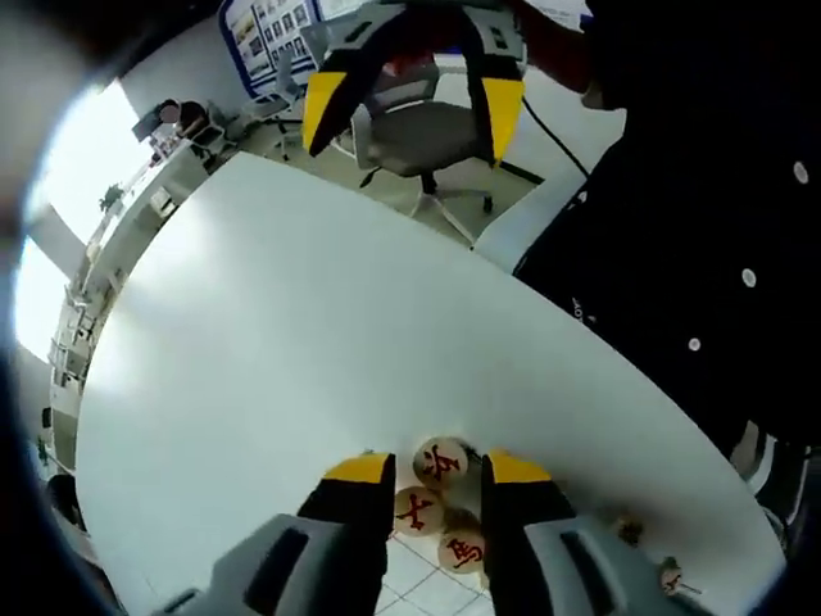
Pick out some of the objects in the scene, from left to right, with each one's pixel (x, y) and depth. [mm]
gray office chair: [400, 130]; 682 mm
round wooden chess piece: [418, 511]; 98 mm
round wooden chess piece: [440, 462]; 107 mm
round wooden chess piece: [461, 552]; 90 mm

